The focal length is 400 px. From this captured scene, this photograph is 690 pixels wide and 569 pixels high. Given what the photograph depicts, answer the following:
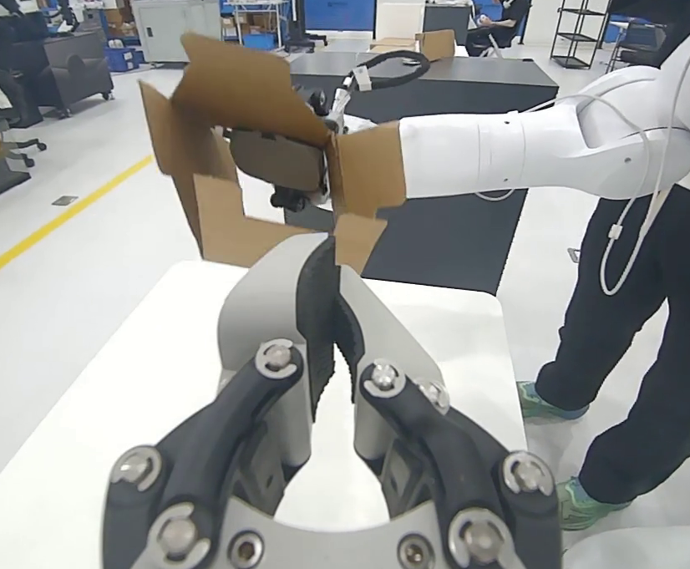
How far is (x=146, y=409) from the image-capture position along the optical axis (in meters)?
0.507

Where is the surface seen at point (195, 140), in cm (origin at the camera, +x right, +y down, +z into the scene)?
(-7.5, -7.2, 19.5)

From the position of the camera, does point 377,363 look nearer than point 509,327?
Yes

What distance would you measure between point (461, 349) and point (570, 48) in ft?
20.599

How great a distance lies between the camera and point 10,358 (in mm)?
1396

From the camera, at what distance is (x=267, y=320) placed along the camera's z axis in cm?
10.0

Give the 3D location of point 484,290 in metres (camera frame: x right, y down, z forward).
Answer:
(0.472, 0.020, 1.363)

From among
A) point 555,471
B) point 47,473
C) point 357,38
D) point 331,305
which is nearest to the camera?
point 331,305

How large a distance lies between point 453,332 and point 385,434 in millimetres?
552

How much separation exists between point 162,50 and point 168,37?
19.1cm

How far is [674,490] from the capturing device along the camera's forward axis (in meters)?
1.068

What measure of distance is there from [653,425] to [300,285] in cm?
98.4

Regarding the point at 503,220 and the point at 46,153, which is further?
the point at 46,153

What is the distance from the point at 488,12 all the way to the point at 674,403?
469.0 cm

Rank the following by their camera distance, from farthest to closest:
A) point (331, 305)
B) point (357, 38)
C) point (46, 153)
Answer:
1. point (357, 38)
2. point (46, 153)
3. point (331, 305)

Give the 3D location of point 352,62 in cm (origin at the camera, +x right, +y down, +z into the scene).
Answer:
(2.2, -65.3, 114.9)

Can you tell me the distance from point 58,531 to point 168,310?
1.102ft

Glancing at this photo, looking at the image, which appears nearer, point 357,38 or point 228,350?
point 228,350

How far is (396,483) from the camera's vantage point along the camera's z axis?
0.086 metres

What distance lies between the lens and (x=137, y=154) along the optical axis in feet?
9.588

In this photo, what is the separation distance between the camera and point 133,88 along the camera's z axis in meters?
4.429

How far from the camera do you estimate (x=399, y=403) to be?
0.084 metres

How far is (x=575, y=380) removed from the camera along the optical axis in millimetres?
1114
